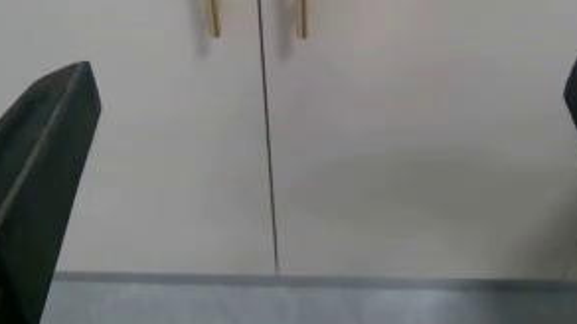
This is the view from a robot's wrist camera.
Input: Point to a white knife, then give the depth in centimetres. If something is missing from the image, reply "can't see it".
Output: can't see it
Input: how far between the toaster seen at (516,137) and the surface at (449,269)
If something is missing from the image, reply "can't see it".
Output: can't see it
Input: How far is the surface at (119,52) from where the picture was taken?
Output: The depth is 65.3 cm.
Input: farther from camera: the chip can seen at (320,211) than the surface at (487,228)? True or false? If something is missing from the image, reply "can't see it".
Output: can't see it
Input: Estimate the camera's range to the surface at (91,309).
Output: About 104.9 cm from the camera.
